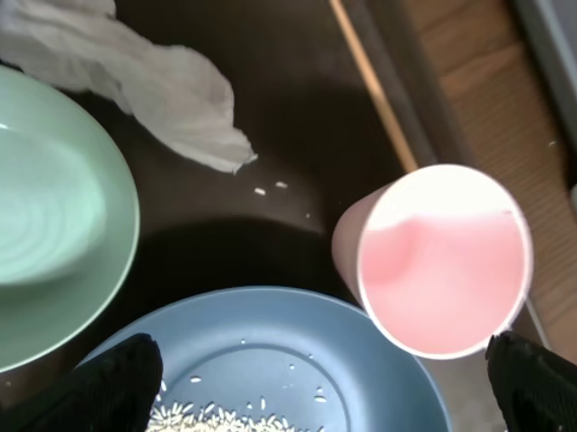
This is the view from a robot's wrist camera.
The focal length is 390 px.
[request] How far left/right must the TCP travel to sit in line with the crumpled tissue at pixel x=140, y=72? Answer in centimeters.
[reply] Left by 9.2 centimeters.
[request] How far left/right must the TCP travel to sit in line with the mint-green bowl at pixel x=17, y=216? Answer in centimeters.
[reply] Left by 14.6 centimeters.
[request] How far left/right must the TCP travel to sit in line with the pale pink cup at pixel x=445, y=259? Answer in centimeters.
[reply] Right by 6.5 centimeters.
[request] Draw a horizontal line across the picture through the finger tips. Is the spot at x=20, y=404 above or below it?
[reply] Below.
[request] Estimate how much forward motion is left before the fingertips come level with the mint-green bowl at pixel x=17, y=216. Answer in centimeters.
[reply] 9.6 centimeters.
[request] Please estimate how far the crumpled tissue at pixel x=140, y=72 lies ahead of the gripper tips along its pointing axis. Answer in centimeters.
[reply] 13.9 centimeters.
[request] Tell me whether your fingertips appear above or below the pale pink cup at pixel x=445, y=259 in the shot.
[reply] Below.
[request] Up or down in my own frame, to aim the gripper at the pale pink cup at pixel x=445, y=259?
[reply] Down.
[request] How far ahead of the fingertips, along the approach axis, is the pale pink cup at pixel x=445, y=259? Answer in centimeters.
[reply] 10.4 centimeters.
